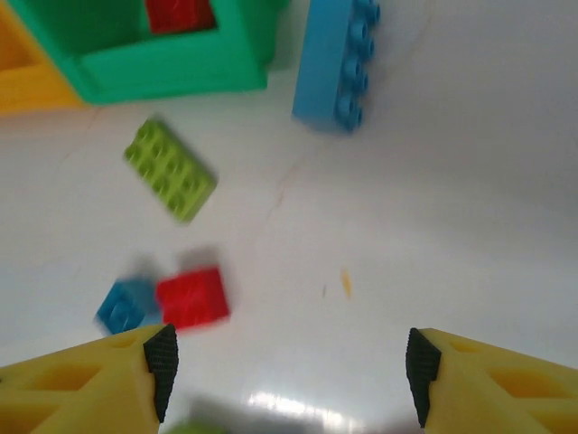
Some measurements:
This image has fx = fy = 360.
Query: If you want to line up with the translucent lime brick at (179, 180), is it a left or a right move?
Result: That's left.
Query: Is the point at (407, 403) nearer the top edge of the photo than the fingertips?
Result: No.
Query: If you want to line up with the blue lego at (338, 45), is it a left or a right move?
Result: That's right.
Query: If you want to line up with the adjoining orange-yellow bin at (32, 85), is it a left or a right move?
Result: That's left.
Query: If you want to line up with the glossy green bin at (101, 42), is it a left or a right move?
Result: That's left.
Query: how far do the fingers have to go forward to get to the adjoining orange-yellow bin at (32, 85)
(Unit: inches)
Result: Estimated 6.3 inches.
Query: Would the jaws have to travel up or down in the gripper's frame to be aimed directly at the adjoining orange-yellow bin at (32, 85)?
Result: The gripper should go up.
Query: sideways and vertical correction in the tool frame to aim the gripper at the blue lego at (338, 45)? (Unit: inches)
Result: Move 0.7 inches to the right and 2.8 inches up.
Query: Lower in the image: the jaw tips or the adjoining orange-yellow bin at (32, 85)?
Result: In the image, the jaw tips appear lower than the adjoining orange-yellow bin at (32, 85).
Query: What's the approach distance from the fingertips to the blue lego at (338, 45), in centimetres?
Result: Close to 9.5 centimetres.
